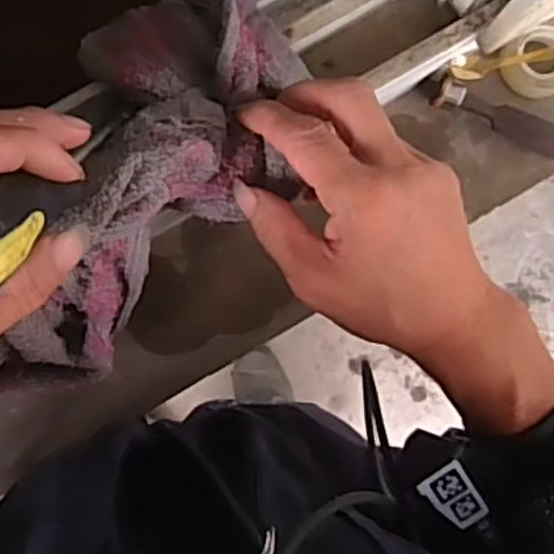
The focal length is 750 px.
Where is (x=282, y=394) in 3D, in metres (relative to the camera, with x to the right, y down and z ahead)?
(0.009, 0.207, 1.312)

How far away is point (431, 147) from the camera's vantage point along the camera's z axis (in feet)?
1.50

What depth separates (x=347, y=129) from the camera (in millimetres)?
347

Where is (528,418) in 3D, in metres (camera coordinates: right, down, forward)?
(0.116, 0.065, 0.349)

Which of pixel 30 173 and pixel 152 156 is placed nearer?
pixel 30 173

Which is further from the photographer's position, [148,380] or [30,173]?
[148,380]

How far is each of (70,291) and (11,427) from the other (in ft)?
0.38

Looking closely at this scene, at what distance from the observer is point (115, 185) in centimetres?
32.2

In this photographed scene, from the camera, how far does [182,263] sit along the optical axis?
1.451 feet

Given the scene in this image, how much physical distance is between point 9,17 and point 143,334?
472 millimetres

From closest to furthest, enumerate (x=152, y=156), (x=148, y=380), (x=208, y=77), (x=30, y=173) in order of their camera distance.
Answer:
(x=30, y=173)
(x=152, y=156)
(x=208, y=77)
(x=148, y=380)

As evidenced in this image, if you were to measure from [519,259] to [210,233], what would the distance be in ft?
3.46

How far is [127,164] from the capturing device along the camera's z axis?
323 millimetres

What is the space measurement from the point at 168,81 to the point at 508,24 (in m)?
0.17

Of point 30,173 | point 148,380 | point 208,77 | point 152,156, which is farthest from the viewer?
point 148,380

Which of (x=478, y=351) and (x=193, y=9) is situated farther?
(x=193, y=9)

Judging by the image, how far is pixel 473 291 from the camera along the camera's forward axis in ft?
1.16

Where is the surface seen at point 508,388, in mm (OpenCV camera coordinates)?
(106, 51, 344)

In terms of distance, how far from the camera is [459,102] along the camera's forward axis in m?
0.43

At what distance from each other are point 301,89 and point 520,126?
15.8 cm

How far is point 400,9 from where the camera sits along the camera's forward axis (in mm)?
426

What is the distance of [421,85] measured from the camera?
0.45 meters

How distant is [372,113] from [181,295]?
0.540 ft
